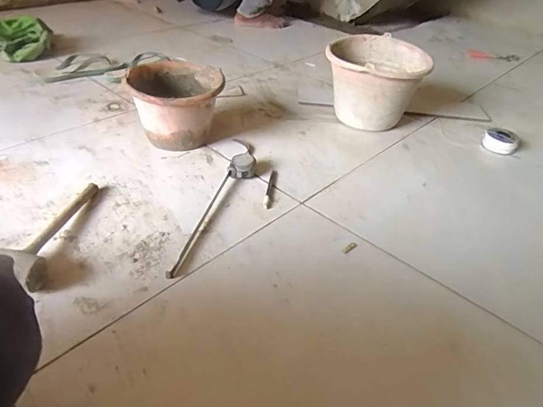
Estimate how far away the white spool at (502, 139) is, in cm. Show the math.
Opposite edges: (481, 141), (519, 141)
Actual span ≈ 11.0 cm
Span in the image = 519 - 481 = 38 px
Focal length ≈ 420 px
Depth = focal length × actual span / span in the image = 420 × 11.0 / 38 = 121.6 cm
